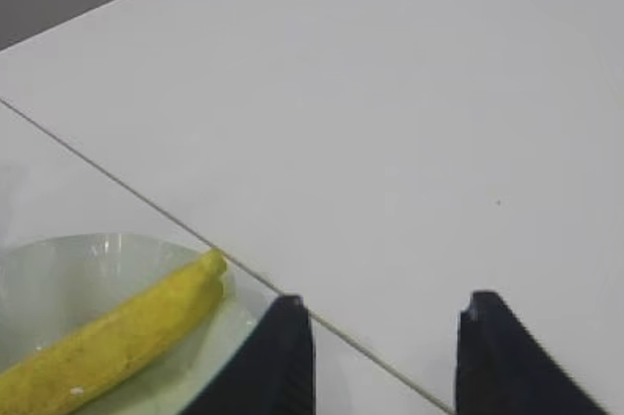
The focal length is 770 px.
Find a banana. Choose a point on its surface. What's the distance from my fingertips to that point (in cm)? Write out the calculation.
Where the fingertips would meet: pixel (381, 316), depth ≈ 12.1 cm
Banana: pixel (10, 407), depth ≈ 40.8 cm
Ahead = object depth − fingertip depth = 40.8 − 12.1 = 28.7 cm
Right of the fingertips ≈ -19.7 cm
Down from the fingertips ≈ 10.8 cm
Distance = √(ahead² + right² + down²) = √(28.7² + (-19.7)² + 10.8²) = 36.4 cm
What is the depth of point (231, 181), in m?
0.609
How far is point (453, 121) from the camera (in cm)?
66.3
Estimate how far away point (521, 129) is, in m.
0.650
